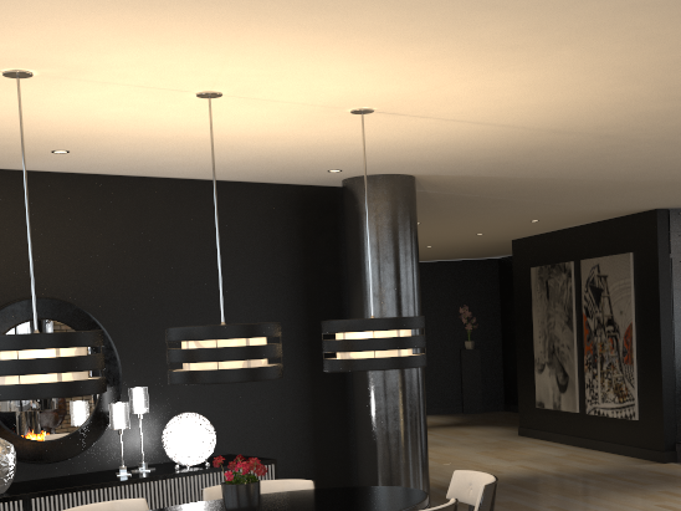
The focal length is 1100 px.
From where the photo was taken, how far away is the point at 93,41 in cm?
423

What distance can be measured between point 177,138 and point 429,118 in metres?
1.42

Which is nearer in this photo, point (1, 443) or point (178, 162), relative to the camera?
point (1, 443)

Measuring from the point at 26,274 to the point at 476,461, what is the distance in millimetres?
6912

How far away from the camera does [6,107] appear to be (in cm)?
529

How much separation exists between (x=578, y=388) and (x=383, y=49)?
9.68 metres

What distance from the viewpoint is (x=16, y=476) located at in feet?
22.7

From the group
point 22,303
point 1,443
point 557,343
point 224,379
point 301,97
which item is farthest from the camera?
point 557,343

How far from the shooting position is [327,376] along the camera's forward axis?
8464 millimetres

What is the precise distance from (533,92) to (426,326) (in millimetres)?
14219

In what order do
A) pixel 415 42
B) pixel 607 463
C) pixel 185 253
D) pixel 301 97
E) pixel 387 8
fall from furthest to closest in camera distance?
pixel 607 463
pixel 185 253
pixel 301 97
pixel 415 42
pixel 387 8

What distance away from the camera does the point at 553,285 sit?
14.0 meters

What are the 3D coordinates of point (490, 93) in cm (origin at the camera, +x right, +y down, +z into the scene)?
(73, -78, 548)

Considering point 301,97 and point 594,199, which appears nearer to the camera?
point 301,97

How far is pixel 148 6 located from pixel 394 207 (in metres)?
4.45

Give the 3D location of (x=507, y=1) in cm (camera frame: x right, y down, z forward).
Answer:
(58, -87, 395)

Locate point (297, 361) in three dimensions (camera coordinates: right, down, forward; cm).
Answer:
(-33, 80, 831)

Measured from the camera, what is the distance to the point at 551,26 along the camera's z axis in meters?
4.30

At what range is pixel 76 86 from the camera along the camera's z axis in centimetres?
493

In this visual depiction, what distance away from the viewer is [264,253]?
8208mm

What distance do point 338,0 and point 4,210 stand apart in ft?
12.7

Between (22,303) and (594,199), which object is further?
(594,199)

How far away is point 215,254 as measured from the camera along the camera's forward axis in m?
7.95
